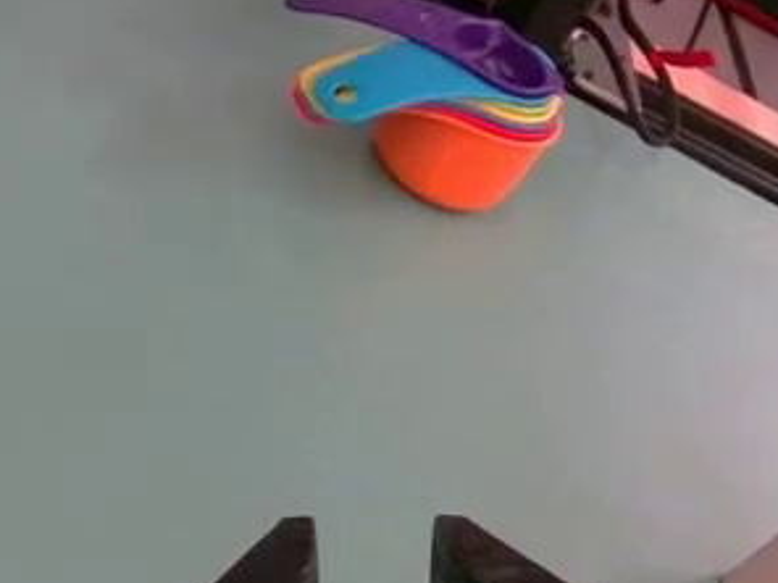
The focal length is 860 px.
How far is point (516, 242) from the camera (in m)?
0.445
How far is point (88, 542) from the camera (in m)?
0.266
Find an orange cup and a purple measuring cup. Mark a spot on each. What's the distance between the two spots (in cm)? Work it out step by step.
Orange cup: at (458, 164), depth: about 40.9 cm
Purple measuring cup: at (463, 38), depth: about 38.9 cm
Offset across the image: about 5.1 cm
Depth offset = 40.9 - 38.9 = 2.0 cm
Total distance = sqrt(offset across the image^2 + depth offset^2) = sqrt(5.1^2 + 2.0^2) = 5.5 cm
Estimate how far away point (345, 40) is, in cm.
49.7
